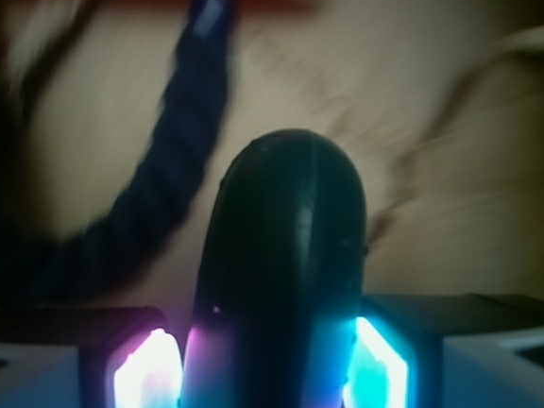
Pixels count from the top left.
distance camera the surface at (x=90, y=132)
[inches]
3.6 inches
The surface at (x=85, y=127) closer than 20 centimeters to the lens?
yes
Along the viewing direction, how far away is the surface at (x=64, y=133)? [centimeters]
8.9 centimeters
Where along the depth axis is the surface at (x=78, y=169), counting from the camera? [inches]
3.5 inches
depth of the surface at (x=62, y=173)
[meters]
0.088 meters
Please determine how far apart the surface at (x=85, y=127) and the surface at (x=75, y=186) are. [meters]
0.019 meters
